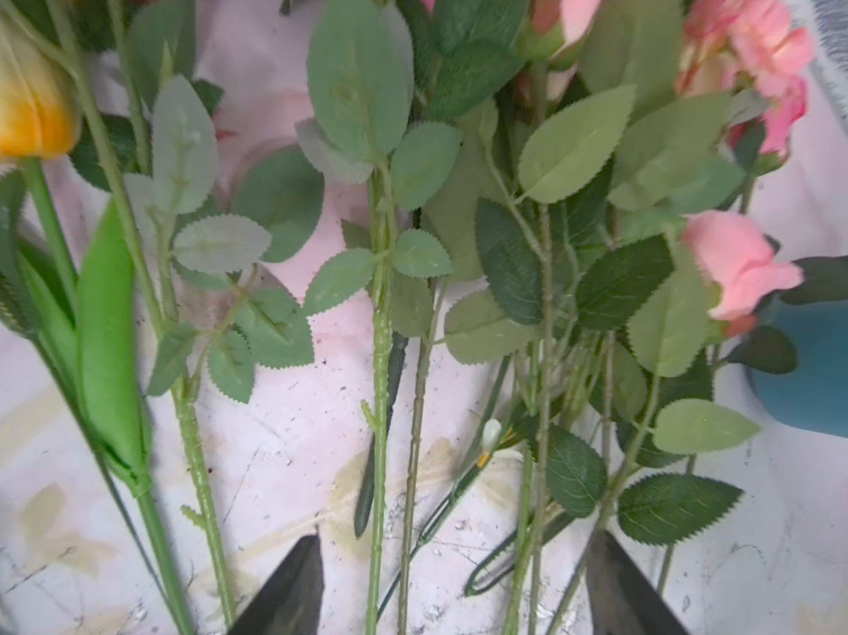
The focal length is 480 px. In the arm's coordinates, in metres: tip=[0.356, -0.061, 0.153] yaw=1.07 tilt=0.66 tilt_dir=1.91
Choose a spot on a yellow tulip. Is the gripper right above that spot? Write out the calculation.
Yellow tulip: pixel (13, 115)
Where the gripper would land: (318, 411)
Error right in the picture ≈ -0.097 m
Error up in the picture ≈ 0.102 m
Picture right, in the arm's axes = (cos(yaw), sin(yaw)) = (cos(1.07), sin(1.07)) = (0.480, 0.877)
Picture up, in the arm's axes = (-sin(yaw), cos(yaw)) = (-0.877, 0.480)
Move = error right · picture right + error up · picture up = -0.097 · (0.480, 0.877) + 0.102 · (-0.877, 0.480) = (-0.136, -0.036) m
Goal = tip + move = (0.356, -0.061) + (-0.136, -0.036) = (0.220, -0.097) m
Distance to move = √((-0.136)² + (-0.036)²) = 0.141 m
Lined up (within 0.02 m)? 0.141 ≥ 0.02, so no
